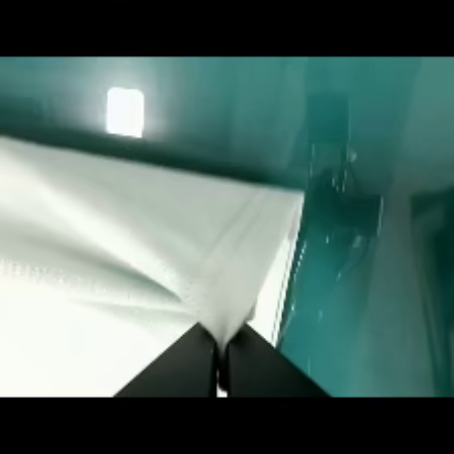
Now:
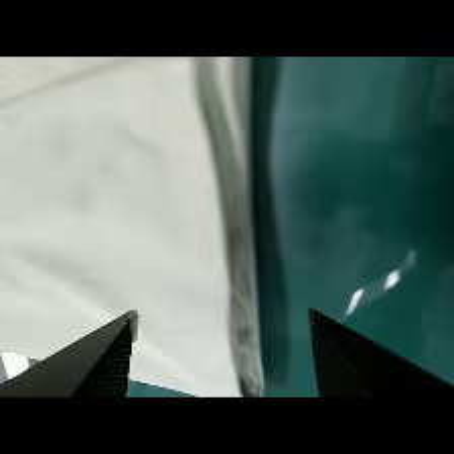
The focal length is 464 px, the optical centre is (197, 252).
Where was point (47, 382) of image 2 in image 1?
on the gripper
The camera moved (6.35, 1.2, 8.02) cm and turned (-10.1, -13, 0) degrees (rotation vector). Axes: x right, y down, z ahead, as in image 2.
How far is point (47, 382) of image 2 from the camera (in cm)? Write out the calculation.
Match in image 1: it moves with the camera, so can't triangulate
Estimated depth: about 11.1 cm
